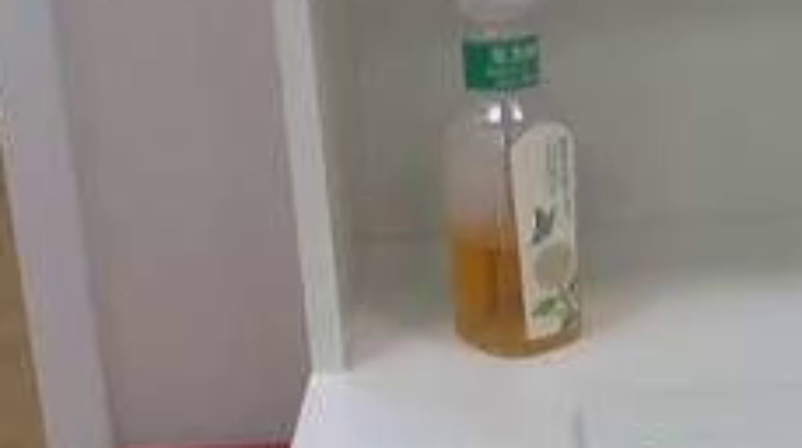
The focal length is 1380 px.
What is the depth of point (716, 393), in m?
0.662
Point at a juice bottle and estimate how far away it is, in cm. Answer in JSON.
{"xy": [509, 159], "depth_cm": 72.1}
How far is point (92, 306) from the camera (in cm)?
103.4
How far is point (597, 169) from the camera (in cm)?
94.6
